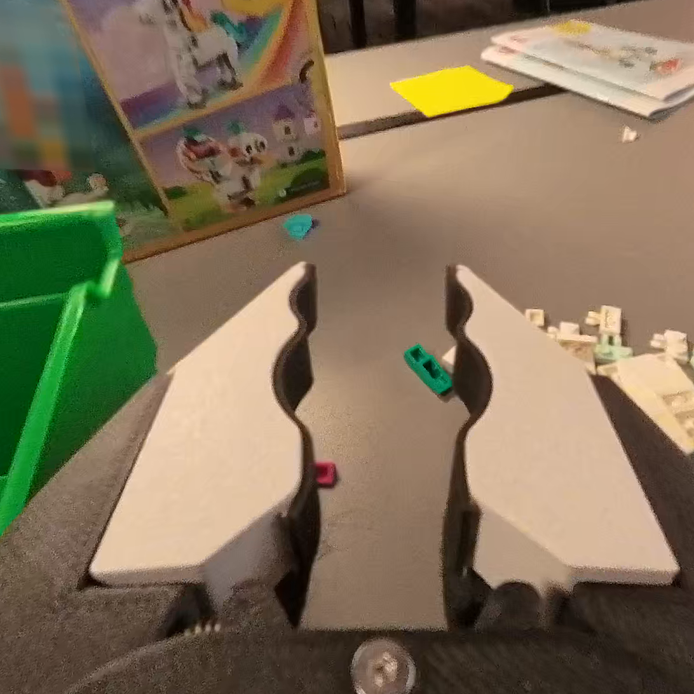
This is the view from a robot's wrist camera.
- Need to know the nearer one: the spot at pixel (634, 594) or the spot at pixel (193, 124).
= spot at pixel (634, 594)
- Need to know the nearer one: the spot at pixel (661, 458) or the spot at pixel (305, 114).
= spot at pixel (661, 458)
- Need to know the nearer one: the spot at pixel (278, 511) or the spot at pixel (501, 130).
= spot at pixel (278, 511)
